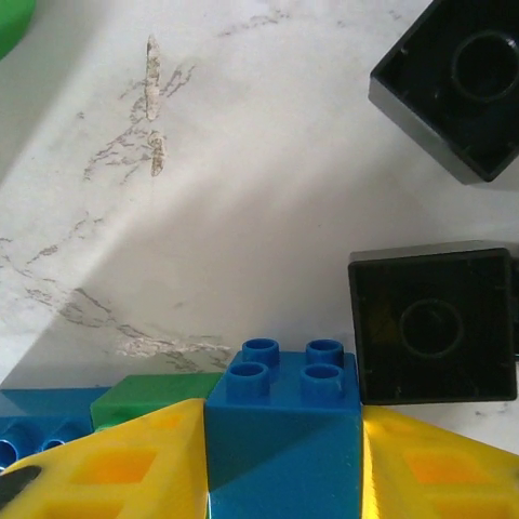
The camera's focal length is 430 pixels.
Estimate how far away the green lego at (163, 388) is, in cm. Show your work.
True size ≈ 3.4 cm
Edge pixels: (91, 409), (219, 372)
Size in the image = √((219 - 91)² + (409 - 372)²) = 133 px
Depth = focal length × true size / size in the image = 430 × 3.4 / 133 = 11.0 cm
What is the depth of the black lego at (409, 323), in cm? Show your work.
True size ≈ 3.1 cm
Edge pixels: (355, 326), (510, 320)
Size in the image = √((510 - 355)² + (326 - 320)²) = 155 px
Depth = focal length × true size / size in the image = 430 × 3.1 / 155 = 8.6 cm
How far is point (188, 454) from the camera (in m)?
0.076
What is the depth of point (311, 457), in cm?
8.5
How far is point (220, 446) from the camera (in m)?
0.087
